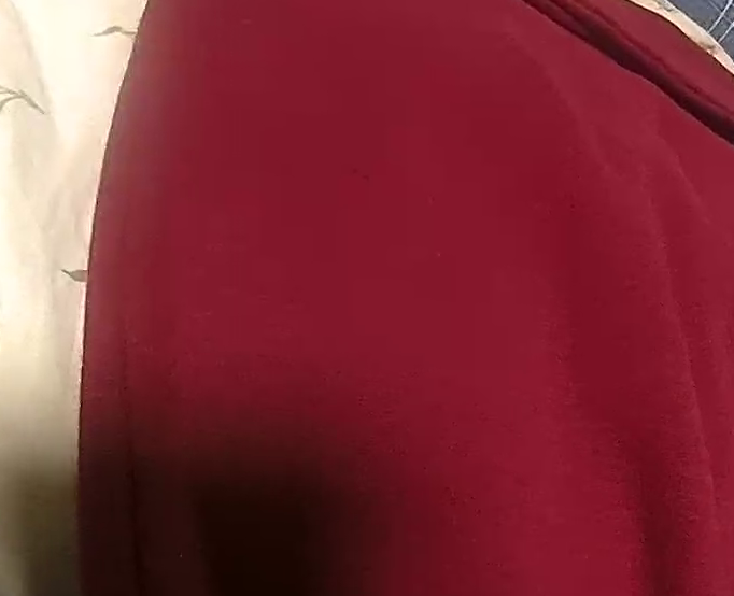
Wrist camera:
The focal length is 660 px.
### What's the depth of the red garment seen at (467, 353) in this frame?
roughly 0.131 meters

